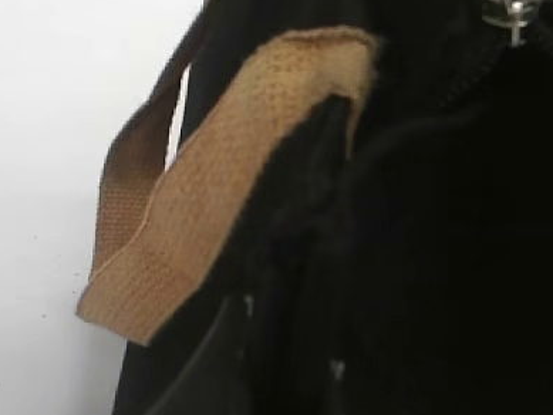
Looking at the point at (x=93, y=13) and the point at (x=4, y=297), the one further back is the point at (x=93, y=13).
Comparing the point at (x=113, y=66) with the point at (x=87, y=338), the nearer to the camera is the point at (x=87, y=338).
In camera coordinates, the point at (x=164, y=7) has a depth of 47.3cm.
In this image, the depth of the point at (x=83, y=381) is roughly 23.4cm.
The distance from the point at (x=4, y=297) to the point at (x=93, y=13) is 25.6cm.
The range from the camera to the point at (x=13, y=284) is 26.2cm.
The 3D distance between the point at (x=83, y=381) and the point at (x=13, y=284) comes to 5.3cm.
